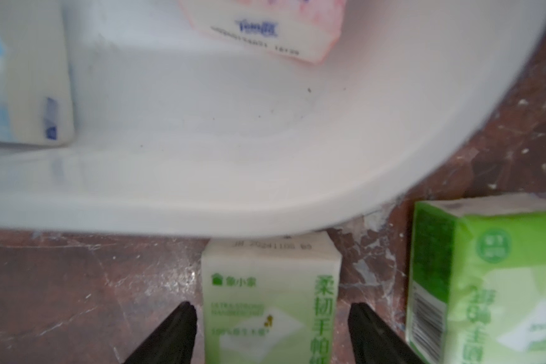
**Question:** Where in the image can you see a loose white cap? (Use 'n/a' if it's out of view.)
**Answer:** n/a

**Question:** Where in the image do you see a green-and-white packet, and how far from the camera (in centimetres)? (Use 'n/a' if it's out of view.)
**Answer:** (264,290), 8 cm

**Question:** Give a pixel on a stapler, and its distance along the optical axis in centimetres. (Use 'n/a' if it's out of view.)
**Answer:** n/a

